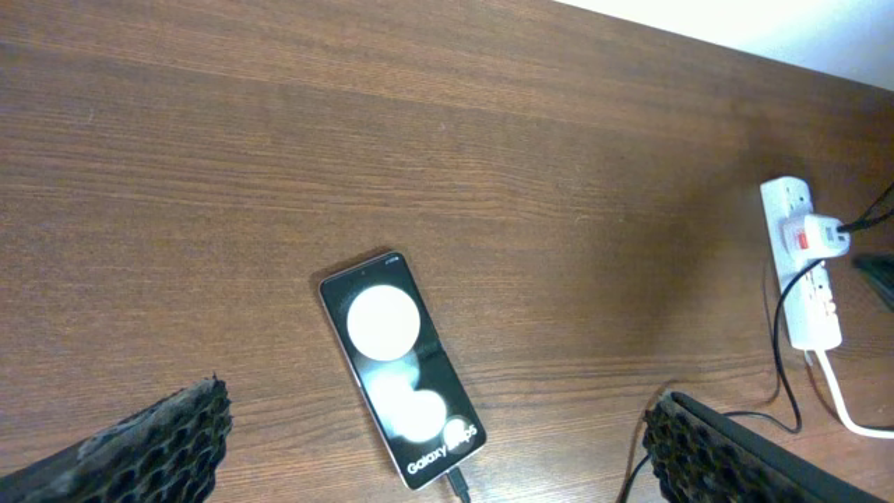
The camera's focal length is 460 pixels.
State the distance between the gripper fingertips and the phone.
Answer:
254 mm
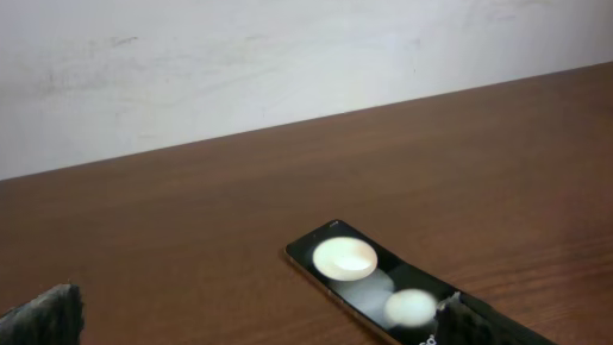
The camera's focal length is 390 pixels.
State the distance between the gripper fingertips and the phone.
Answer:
230 mm
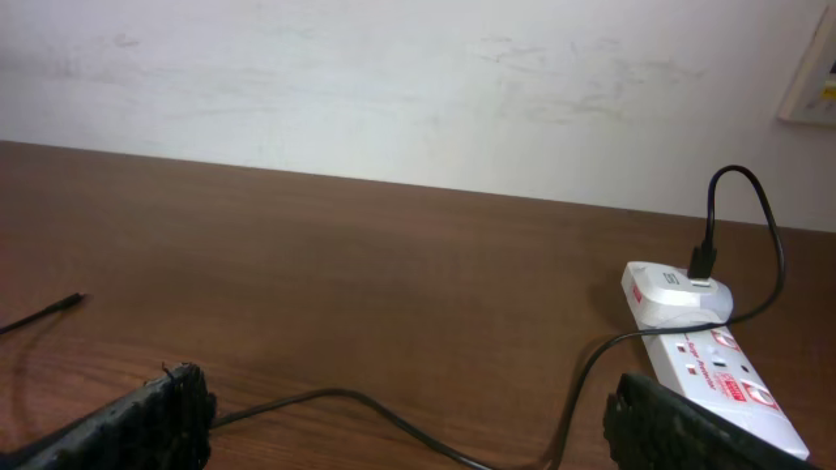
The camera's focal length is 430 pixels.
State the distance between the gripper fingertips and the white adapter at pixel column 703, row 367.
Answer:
298 mm
